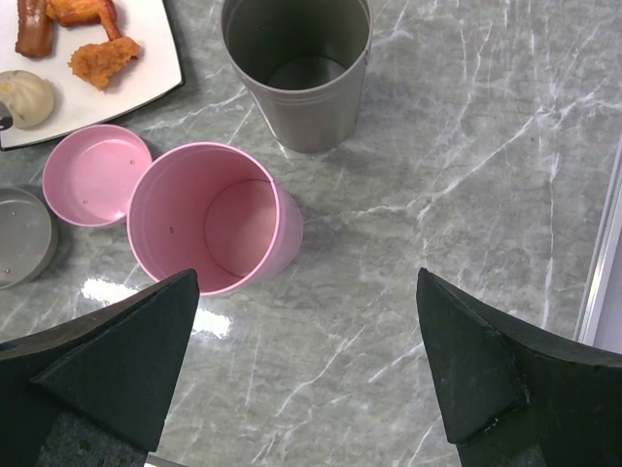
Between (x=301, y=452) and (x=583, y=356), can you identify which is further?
(x=301, y=452)

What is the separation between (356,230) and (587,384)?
35.2cm

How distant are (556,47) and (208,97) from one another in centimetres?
37.8

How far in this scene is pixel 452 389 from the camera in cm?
10.7

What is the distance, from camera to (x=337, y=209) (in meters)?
0.406

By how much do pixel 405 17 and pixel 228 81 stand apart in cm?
20.5

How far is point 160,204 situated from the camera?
297mm

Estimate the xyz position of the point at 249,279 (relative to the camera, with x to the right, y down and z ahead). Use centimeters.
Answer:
(-4.7, 3.3, 25.8)

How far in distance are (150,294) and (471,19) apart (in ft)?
1.446

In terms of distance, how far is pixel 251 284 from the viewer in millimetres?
407

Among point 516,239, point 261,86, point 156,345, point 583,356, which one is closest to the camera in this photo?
point 583,356

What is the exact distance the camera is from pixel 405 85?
40.9 centimetres

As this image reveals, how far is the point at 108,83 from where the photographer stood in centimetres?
41.3

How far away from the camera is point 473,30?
40.8 centimetres

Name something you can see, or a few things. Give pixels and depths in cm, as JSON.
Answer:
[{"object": "grey cup", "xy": [296, 68], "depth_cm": 40.5}, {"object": "pink cup", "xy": [209, 218], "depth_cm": 40.7}]

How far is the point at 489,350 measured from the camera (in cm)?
8.4

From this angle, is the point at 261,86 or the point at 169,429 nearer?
the point at 261,86

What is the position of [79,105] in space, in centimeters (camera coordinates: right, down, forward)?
(-26.2, -13.7, 41.4)
